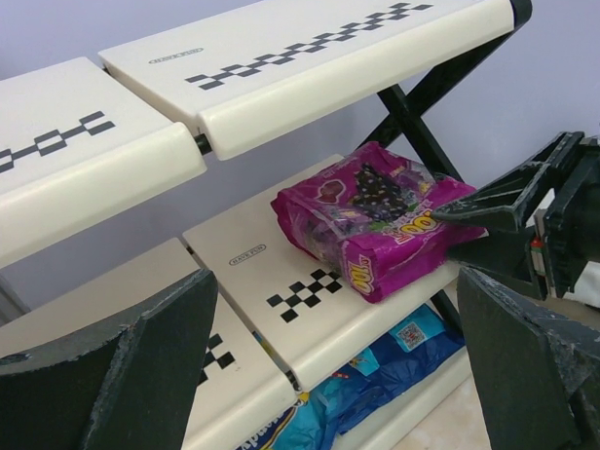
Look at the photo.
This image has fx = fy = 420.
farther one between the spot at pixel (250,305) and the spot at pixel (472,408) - The spot at pixel (472,408).
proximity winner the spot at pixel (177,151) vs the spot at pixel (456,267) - The spot at pixel (177,151).
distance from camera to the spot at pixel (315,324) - 35.2 cm.
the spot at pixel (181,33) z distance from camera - 37.9 cm.
